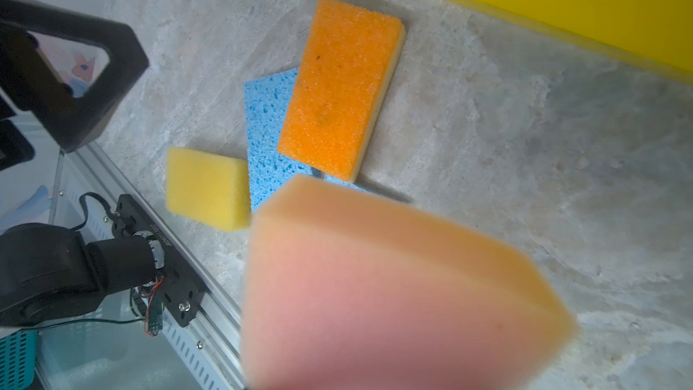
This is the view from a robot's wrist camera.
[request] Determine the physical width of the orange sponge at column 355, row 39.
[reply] 7.0 cm or so.
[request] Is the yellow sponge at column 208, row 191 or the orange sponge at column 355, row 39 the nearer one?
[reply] The orange sponge is in front.
